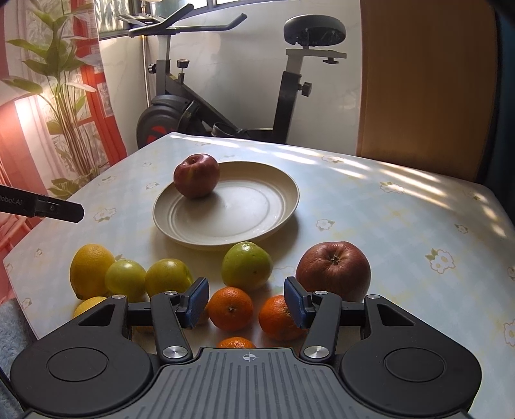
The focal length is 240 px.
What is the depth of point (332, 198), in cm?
33.8
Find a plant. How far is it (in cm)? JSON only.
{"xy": [61, 97], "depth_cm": 54.3}
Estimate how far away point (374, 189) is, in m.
0.349
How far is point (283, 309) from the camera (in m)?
0.175
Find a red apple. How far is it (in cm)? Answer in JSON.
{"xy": [196, 175], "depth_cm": 32.2}
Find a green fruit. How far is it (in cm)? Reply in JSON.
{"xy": [247, 265], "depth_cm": 20.7}
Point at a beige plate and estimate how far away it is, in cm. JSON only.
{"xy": [245, 219], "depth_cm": 30.9}
